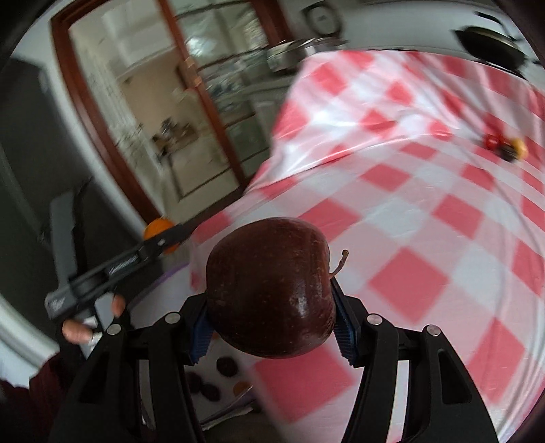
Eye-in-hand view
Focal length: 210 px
From the camera, how far is pixel (245, 64)? Measure in cm. Just the number.
122.1

What's the distance from my viewpoint to the dark red apple near (271, 290)? Measure in cm. Just the number.
7.3

How distant is the dark red apple near (271, 290) from the checked tablecloth near (426, 211)? Measure in cm. Just the number.
20.8

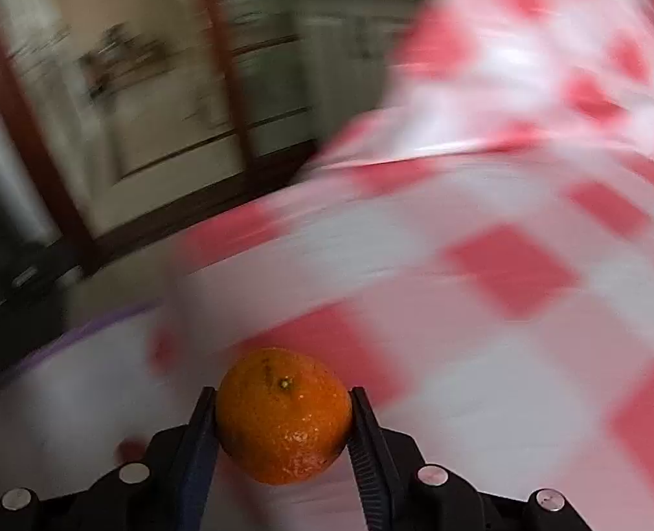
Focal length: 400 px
From the camera, how far is the orange mandarin near (283, 414)? Measure in cm. Just the number.
9.4

What's the distance from my viewpoint to pixel (258, 134)? Measure in cm. Just the number.
155.3

How distant is pixel (518, 105) from the orange mandarin near (283, 414)? Measure in cm. Just the number.
27.7

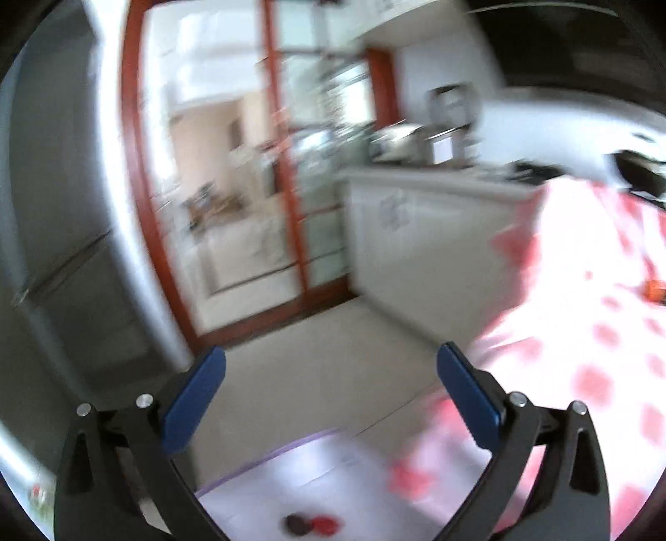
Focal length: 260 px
From the camera, how far is pixel (245, 78)? Measure in cm. Just the number.
101.7

What's the distance from my viewpoint to pixel (161, 329)? Measure in cm. Just the number.
105.1

How distant is pixel (438, 135) from pixel (421, 375)? Measure in cm. Just the number.
102.1

